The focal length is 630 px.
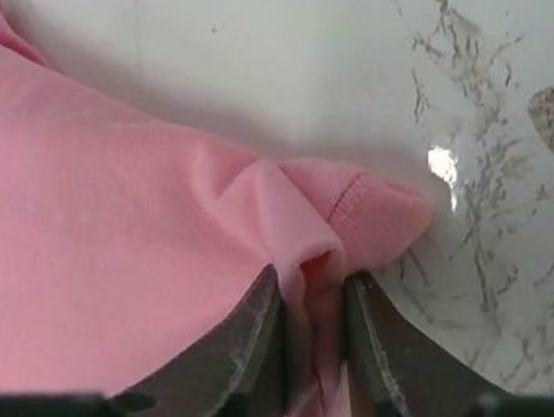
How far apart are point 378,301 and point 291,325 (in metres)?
0.020

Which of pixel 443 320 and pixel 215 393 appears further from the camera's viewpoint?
pixel 443 320

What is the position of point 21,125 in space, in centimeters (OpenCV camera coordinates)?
(-6.9, -2.3, 17.6)

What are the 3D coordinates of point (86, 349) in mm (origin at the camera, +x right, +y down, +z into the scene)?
(-52, 39, 179)

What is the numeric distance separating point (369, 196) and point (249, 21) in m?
0.056

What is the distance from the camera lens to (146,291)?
16.7cm

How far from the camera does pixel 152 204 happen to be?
161 millimetres

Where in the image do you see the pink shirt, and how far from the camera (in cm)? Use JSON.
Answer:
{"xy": [21, 240], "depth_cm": 18.2}

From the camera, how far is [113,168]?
0.164 m

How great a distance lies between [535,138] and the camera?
0.124 meters

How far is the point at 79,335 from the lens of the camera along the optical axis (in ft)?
0.589

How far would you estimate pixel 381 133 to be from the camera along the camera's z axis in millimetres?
143

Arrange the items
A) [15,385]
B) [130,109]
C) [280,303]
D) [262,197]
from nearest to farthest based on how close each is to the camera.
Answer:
[280,303], [262,197], [130,109], [15,385]

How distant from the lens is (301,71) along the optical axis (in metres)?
0.152

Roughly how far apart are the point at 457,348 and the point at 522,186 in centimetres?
4.0

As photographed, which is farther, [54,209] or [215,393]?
[54,209]

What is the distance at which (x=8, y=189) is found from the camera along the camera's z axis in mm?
181

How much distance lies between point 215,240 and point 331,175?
3.5cm
